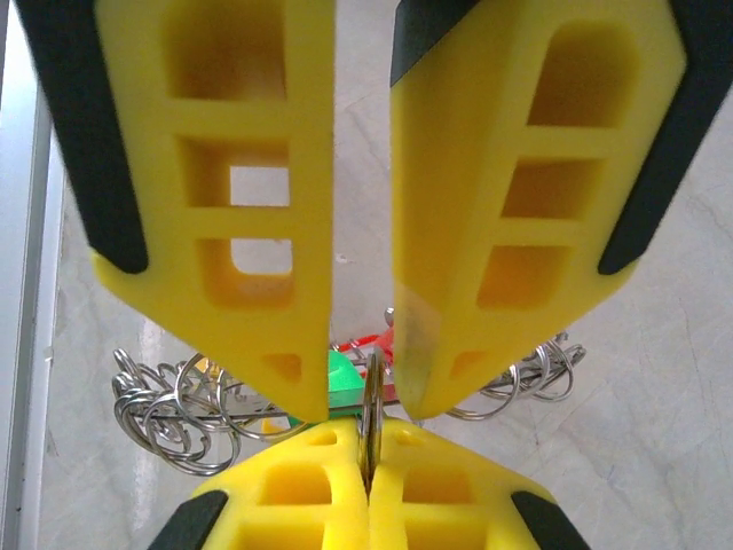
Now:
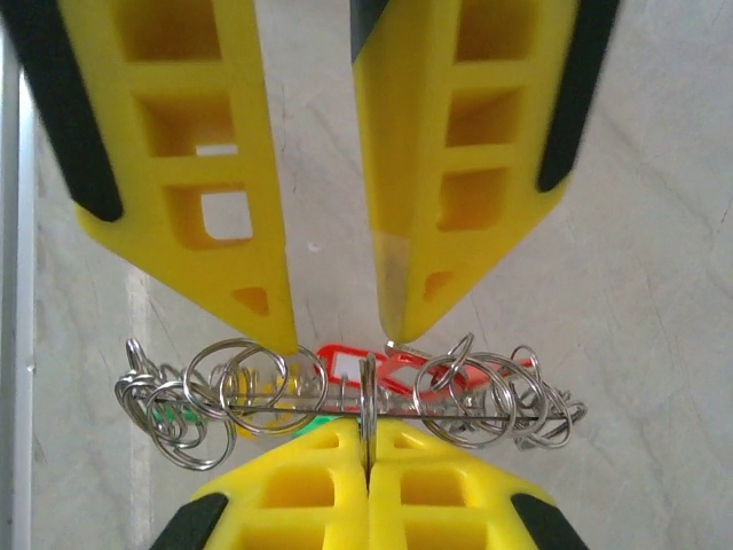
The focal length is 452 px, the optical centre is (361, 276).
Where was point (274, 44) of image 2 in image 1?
hidden
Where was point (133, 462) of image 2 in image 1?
[143, 462]
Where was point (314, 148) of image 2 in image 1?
[349, 155]
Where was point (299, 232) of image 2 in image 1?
hidden
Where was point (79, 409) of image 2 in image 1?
[93, 405]
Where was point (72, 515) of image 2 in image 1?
[80, 509]
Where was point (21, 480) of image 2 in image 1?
[32, 470]
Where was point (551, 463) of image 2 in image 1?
[567, 501]
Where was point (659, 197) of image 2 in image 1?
[707, 233]
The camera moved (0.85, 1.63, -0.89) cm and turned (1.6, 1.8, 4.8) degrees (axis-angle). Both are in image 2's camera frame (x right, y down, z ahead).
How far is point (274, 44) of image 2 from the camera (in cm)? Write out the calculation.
Same point in image 1: hidden, so can't triangulate
Depth by eye ≈ 29.7 cm
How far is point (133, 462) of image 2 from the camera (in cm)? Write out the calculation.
Same point in image 1: (143, 462)
Lens distortion: small
With the camera's turn undone = (143, 462) rotated by (-1.6, -1.8, -4.8) degrees = (140, 499)
Parallax in y = 499 - 462 = 37 px
Pixels from centre = 499 - 276 = 223 px
Depth = (focal length · move down - pixels from centre · move ahead) / parallax = (452 · 1.63 - 223 · (-0.89)) / 37 = (736.76 - (-198.47)) / 37 = 935.23 / 37 = 25.3 cm
